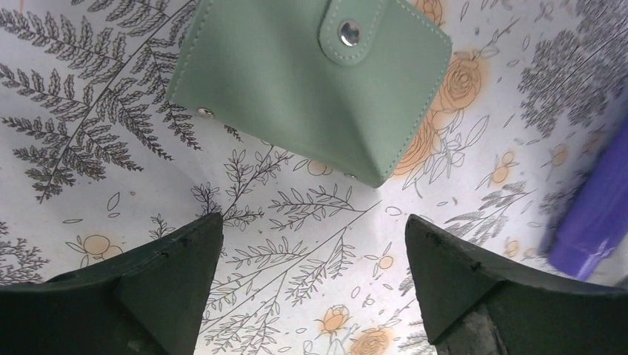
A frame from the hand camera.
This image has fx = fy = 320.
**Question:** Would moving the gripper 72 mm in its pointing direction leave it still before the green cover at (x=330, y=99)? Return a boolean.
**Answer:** False

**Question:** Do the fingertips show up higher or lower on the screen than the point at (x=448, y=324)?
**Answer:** Higher

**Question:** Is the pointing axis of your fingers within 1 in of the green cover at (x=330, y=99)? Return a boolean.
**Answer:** False

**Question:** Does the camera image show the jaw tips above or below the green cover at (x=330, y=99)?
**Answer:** Below

